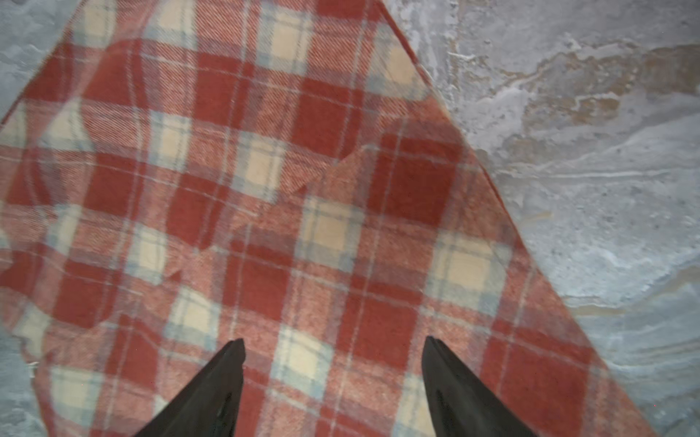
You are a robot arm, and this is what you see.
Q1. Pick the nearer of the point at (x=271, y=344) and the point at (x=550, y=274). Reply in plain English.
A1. The closer one is the point at (x=550, y=274).

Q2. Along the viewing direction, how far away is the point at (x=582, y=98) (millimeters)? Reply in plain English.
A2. 152 millimetres, roughly.

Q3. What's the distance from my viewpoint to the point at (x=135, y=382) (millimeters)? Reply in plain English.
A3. About 212 millimetres.

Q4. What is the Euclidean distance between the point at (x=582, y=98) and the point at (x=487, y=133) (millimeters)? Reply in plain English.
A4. Somewhere around 56 millimetres.

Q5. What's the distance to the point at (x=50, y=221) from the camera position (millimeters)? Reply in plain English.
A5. 209 millimetres or so.

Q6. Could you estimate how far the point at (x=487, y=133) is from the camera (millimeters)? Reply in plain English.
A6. It's about 163 millimetres away.

